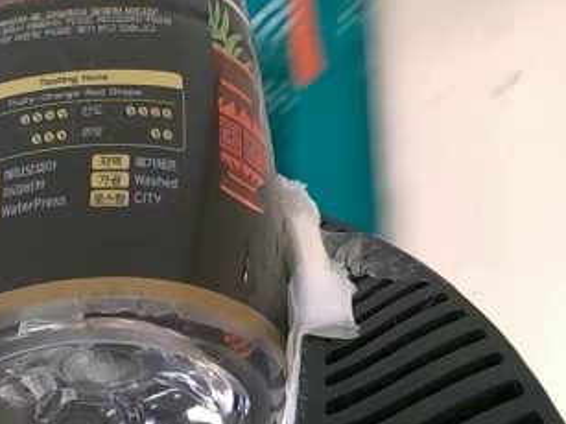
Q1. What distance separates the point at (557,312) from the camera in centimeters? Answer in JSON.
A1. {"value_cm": 43.6}

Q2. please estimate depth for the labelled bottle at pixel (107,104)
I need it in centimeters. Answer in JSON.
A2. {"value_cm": 10.0}

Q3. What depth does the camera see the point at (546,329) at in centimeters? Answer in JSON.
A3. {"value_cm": 44.4}

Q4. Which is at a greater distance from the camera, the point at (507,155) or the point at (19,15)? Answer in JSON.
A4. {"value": "point at (507,155)"}

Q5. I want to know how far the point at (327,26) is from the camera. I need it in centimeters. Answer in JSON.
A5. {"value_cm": 56.9}

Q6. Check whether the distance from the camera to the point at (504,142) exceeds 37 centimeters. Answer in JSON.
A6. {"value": true}

